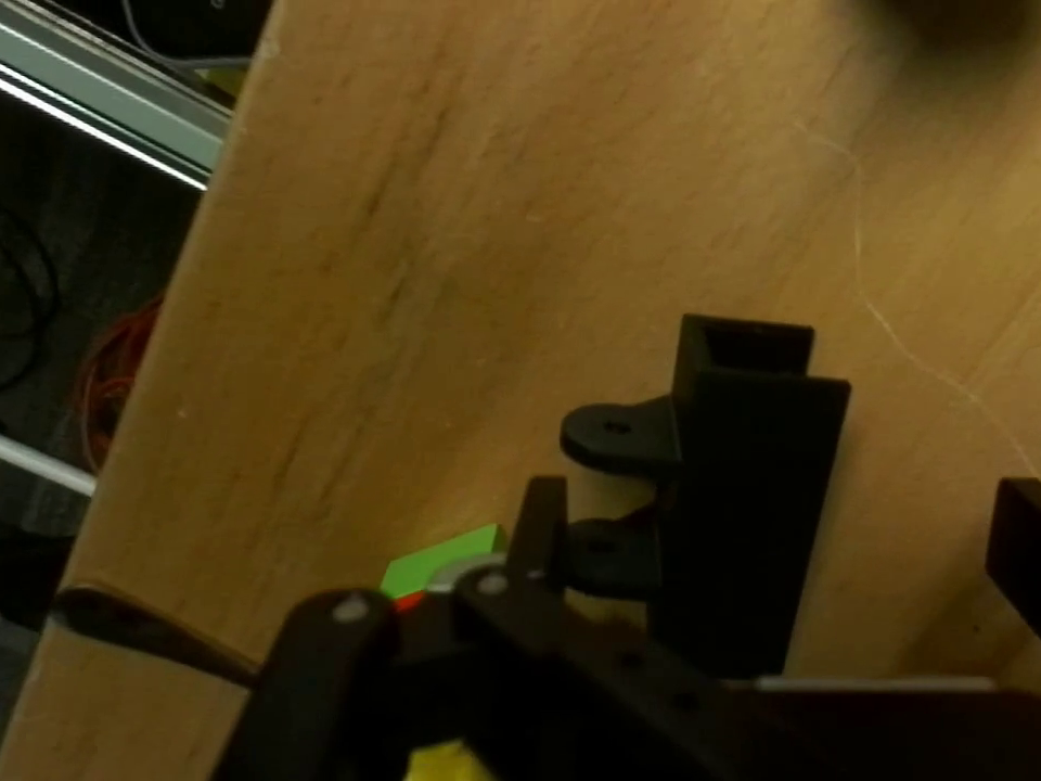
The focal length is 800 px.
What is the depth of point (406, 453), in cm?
19.8
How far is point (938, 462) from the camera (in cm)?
20.5
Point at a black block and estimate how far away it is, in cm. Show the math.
Location: (755, 487)
Endpoints: (563, 453), (820, 516)
Size in the image = sqrt((820 - 563)**2 + (516 - 453)**2) = 265 px
Actual size ~ 5.6 cm
Distance = focal length * actual size / size in the image = 800 * 5.6 / 265 = 16.9 cm
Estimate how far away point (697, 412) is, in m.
0.158
